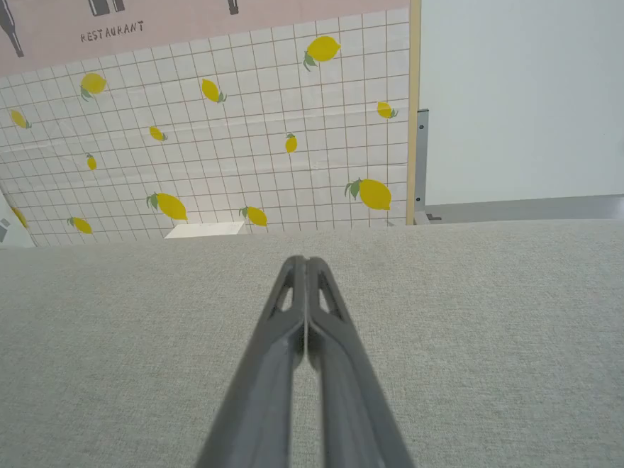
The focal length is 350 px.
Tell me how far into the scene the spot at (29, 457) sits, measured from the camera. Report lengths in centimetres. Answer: approximately 20.7 centimetres
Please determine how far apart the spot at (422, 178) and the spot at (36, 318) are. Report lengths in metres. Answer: approximately 0.984 metres
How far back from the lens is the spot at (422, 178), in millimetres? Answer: approximately 1065 millimetres
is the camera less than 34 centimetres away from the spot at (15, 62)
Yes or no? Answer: no
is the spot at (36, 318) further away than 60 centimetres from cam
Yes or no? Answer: no
